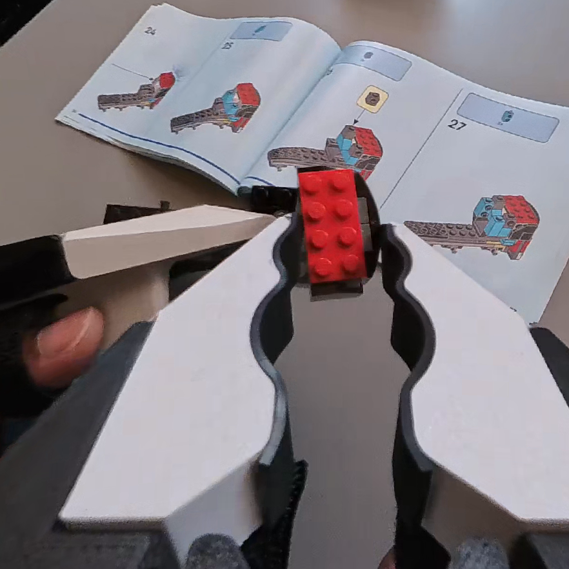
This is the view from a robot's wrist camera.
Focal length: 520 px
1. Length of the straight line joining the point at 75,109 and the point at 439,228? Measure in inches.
approximately 12.0 inches
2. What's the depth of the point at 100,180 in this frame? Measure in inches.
approximately 15.0 inches
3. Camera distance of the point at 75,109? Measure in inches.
approximately 16.7 inches
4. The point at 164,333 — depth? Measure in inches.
approximately 3.7 inches
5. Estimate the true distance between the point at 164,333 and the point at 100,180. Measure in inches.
approximately 12.4 inches
